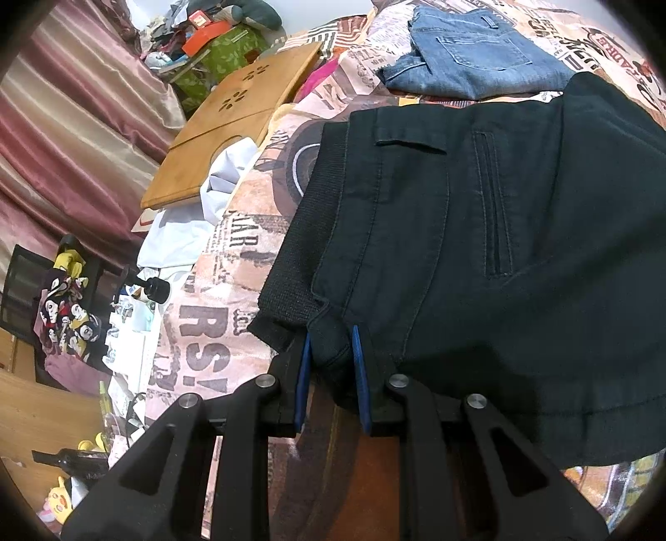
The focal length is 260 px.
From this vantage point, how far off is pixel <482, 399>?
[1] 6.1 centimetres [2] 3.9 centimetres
[1] 6.1 centimetres
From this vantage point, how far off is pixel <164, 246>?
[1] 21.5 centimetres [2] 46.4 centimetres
[2] 46.4 centimetres
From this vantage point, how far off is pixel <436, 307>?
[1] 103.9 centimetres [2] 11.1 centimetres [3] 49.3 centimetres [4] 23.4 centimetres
[2] 11.1 centimetres
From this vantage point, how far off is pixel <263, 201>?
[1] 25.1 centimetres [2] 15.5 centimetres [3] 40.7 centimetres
[2] 15.5 centimetres
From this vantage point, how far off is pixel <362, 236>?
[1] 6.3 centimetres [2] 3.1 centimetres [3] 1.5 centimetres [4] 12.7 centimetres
[4] 12.7 centimetres
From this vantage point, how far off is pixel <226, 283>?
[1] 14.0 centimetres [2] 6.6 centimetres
[1] 14.0 centimetres
